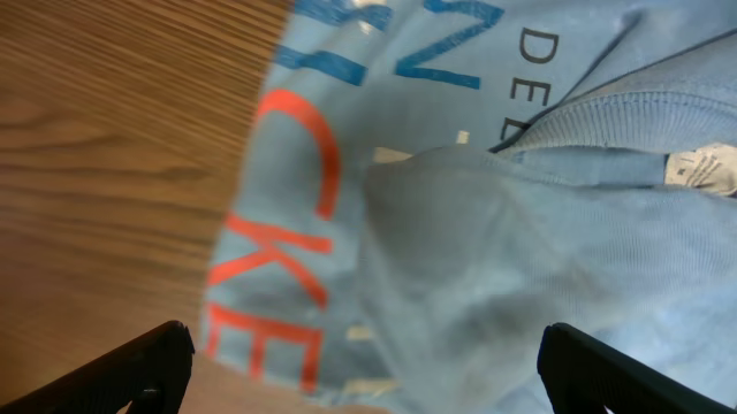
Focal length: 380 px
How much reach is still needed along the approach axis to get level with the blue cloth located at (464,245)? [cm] roughly 5.2 cm
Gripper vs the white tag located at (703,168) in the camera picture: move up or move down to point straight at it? up
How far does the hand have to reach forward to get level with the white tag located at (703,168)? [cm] roughly 5.5 cm
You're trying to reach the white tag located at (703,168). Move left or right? right
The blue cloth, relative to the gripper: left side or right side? right
